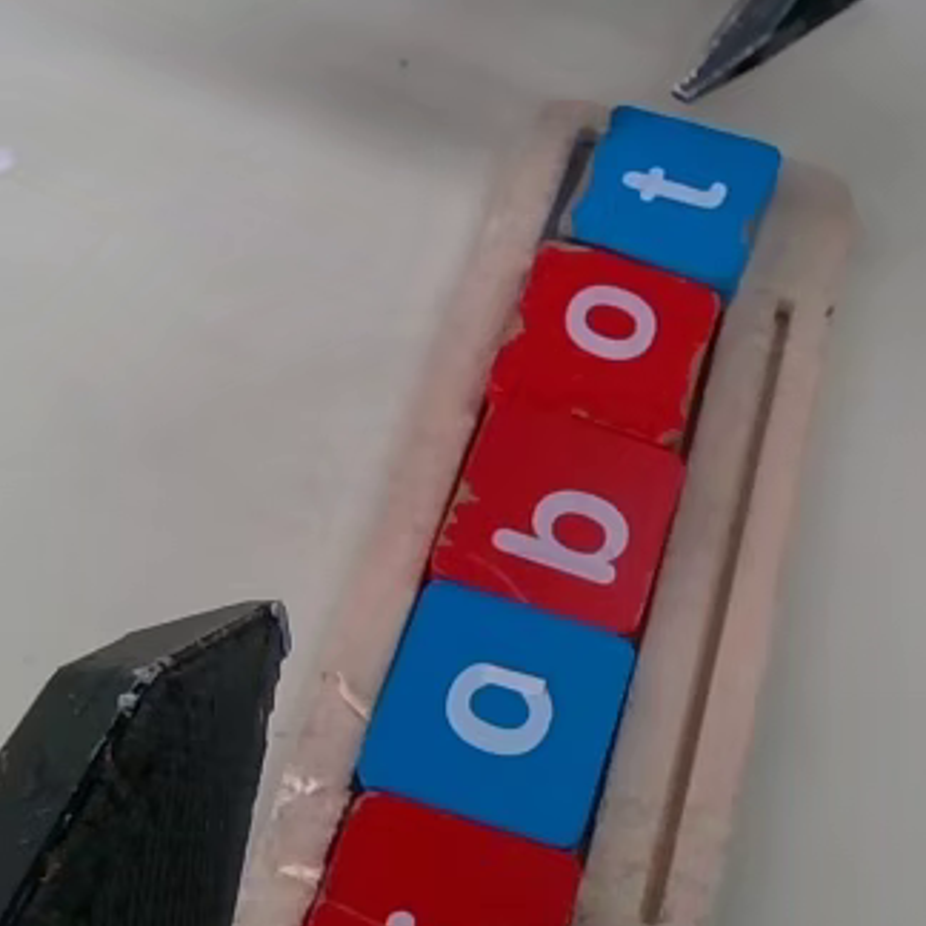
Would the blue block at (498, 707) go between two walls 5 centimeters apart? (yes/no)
Yes.
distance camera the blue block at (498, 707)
14.9 centimeters.
